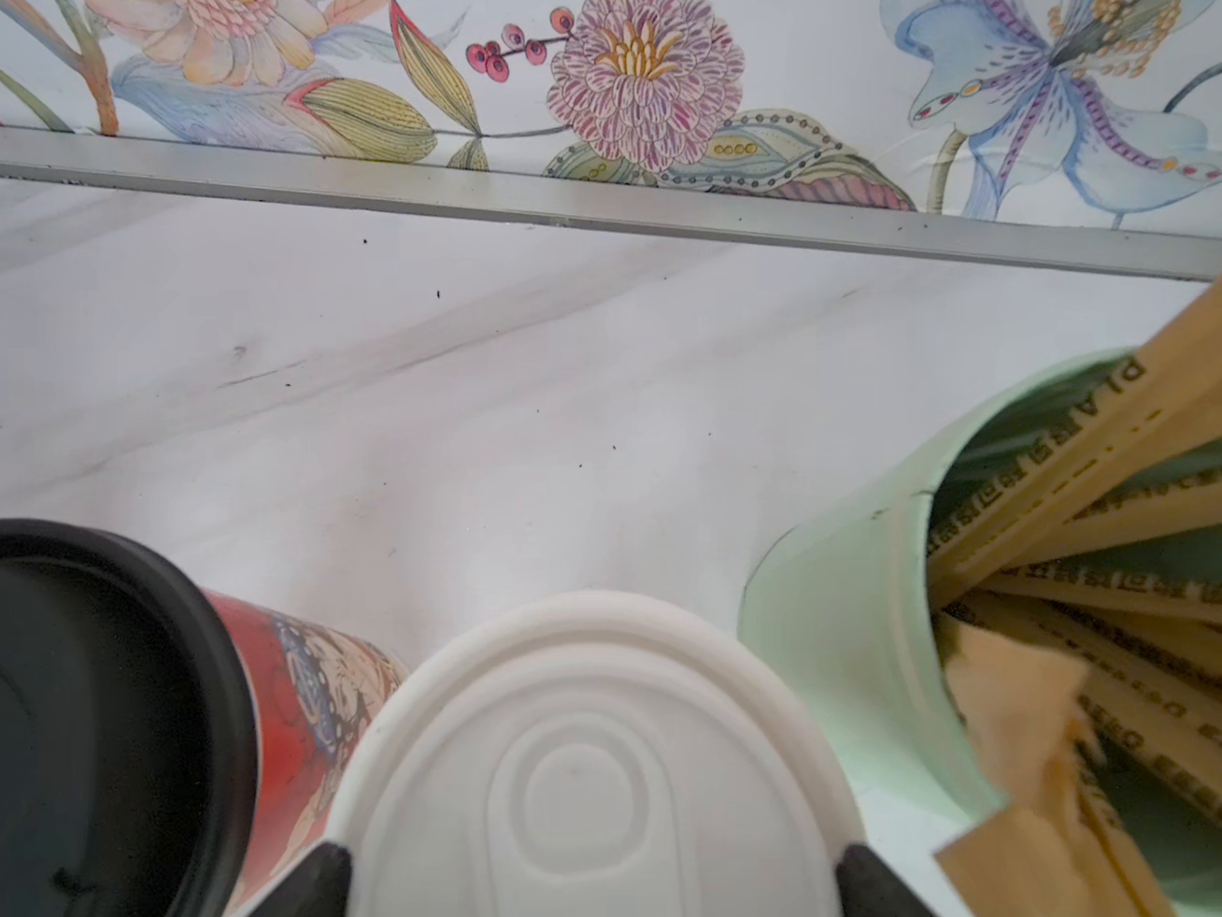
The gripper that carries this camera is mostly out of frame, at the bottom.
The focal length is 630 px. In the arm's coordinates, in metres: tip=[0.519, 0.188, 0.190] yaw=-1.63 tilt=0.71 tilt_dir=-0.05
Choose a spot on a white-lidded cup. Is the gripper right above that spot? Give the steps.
White-lidded cup: at (590, 760)
Spot straight below the gripper: (590, 887)
Error right in the picture ≈ 0.000 m
Error up in the picture ≈ 0.018 m
Picture right, in the arm's axes = (cos(yaw), sin(yaw)) = (cos(-1.63), sin(-1.63)) = (-0.059, -0.998)
Picture up, in the arm's axes = (-sin(yaw), cos(yaw)) = (0.998, -0.059)
Move = error right × picture right + error up × picture up = 0.000 × (-0.059, -0.998) + 0.018 × (0.998, -0.059) = (0.018, -0.001) m
Target = tip + move = (0.519, 0.188) + (0.018, -0.001) = (0.537, 0.187) m
Length of the move = √(0.018² + (-0.001)²) = 0.018 m
Lined up (within 0.02 m)? 0.018 < 0.02, so yes
